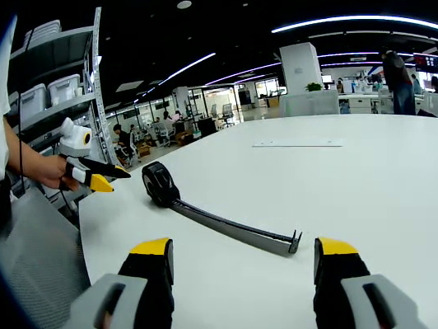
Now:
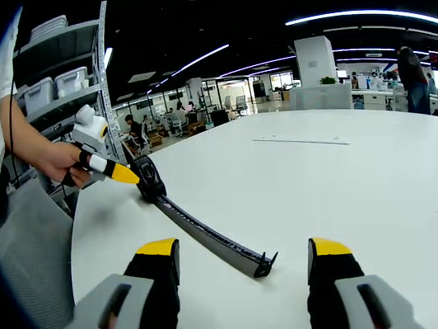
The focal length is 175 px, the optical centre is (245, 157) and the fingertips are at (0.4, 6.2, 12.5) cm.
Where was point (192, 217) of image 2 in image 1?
[215, 217]
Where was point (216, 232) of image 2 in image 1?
[245, 227]
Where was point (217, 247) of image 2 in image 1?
[249, 238]
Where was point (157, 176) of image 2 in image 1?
[171, 182]
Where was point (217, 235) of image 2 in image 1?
[248, 228]
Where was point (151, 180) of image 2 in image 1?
[166, 185]
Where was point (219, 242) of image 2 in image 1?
[250, 234]
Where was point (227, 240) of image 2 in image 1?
[259, 231]
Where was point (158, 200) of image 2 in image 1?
[174, 204]
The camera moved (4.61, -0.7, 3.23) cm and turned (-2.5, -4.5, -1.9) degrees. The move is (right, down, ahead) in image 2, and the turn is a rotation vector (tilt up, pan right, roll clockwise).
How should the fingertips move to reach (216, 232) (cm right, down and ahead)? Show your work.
In image 1: (245, 227)
Lens distortion: small
Without the rotation = (245, 227) rotated by (2.5, 4.5, 1.9) degrees = (256, 219)
Parallax in x = 256 - 216 = 40 px
Pixels from centre = 256 - 245 = 11 px
Depth = (focal length · move right - pixels from centre · move ahead) / parallax = (175 · 4.61 - 11 · 3.23) / 40 = (806.75 - 35.53) / 40 = 771.22 / 40 = 19.3 cm
Right of the camera ≈ -3.5 cm
Down from the camera ≈ 9.0 cm
From the fingertips = (right, down, depth) - fingertips = (-3.5, 9.0, 19.3) - (0.4, 6.2, 12.5) = (-3.9, 2.8, 6.8) cm
Between the fingers? no
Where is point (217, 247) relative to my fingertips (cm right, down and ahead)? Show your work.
In image 1: (249, 238)
Lens distortion: too large to triangulate
Depth by eye ≈ 16.7 cm
Right of the camera ≈ -2.9 cm
Down from the camera ≈ 9.6 cm
From the fingertips = (right, down, depth) - fingertips = (-2.9, 9.6, 16.7) - (0.4, 6.2, 12.5) = (-3.3, 3.4, 4.2) cm
Between the fingers? no
